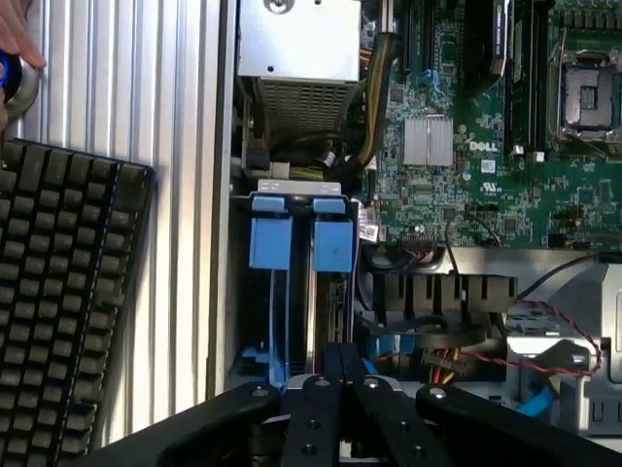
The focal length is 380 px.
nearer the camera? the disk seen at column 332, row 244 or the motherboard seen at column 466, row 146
disk

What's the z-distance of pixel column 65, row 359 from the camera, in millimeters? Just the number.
322

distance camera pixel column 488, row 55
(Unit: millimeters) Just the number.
291

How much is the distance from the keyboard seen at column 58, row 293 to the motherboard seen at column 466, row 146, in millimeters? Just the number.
381

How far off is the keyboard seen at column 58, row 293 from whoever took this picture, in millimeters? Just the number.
318

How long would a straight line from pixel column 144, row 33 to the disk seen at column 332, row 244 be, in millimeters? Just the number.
302

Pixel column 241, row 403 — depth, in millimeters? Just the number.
96

